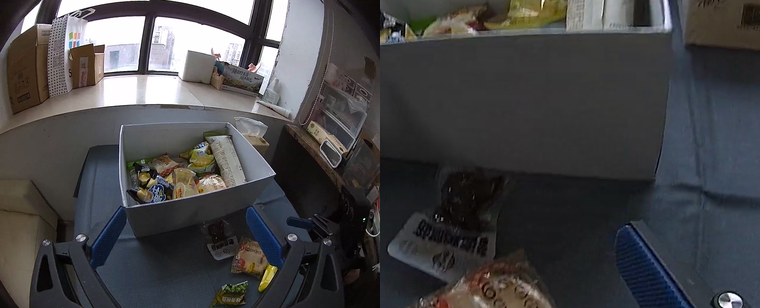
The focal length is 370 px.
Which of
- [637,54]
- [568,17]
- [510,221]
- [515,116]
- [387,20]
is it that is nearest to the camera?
[637,54]

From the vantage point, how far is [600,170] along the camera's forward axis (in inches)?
9.74

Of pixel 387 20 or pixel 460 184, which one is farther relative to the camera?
pixel 387 20

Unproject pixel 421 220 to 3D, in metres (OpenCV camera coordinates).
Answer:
(-0.099, 0.047, 0.232)

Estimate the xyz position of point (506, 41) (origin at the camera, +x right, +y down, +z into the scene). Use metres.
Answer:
(-0.030, -0.055, 0.170)

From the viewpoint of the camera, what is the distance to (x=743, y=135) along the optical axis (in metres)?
0.266

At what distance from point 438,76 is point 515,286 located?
0.128 m

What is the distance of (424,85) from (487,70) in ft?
0.147

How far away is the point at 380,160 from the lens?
278 mm

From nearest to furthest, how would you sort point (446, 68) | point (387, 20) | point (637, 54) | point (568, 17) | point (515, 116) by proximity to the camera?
1. point (637, 54)
2. point (446, 68)
3. point (515, 116)
4. point (568, 17)
5. point (387, 20)

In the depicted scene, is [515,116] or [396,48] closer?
[396,48]

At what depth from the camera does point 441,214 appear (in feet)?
0.767

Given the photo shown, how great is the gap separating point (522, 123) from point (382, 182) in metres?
0.136

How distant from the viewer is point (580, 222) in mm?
236

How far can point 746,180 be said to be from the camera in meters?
0.242

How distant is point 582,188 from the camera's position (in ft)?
0.826

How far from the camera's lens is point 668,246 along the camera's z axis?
220 mm

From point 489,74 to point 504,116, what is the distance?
1.30 inches

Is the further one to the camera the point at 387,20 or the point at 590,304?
the point at 387,20

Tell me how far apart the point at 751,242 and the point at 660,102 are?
0.114 m

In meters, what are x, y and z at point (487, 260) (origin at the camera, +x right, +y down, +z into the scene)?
(-0.048, 0.067, 0.217)

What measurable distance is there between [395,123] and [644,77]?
173 mm

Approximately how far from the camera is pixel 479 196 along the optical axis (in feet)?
0.788
